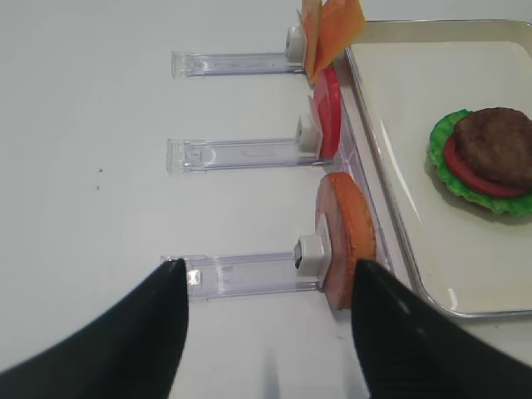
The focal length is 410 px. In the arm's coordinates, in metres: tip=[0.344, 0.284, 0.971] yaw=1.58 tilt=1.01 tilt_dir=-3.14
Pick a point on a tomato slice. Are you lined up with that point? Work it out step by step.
Tomato slice: pixel (457, 165)
Where the gripper would land if lowered straight down: (266, 394)
Offset right in the image ≈ 0.173 m
Offset up in the image ≈ 0.175 m
Image right, in the arm's axes = (cos(yaw), sin(yaw)) = (cos(1.58), sin(1.58)) = (-0.009, 1.000)
Image up, in the arm's axes = (-sin(yaw), cos(yaw)) = (-1.000, -0.009)
Move = offset right × image right + offset up × image up = 0.173 × (-0.009, 1.000) + 0.175 × (-1.000, -0.009) = (-0.177, 0.171) m
Target = tip + move = (0.344, 0.284) + (-0.177, 0.171) = (0.167, 0.455) m
Distance to move = √((-0.177)² + 0.171²) = 0.246 m
Lined up (within 0.02 m)? 0.246 ≥ 0.02, so no
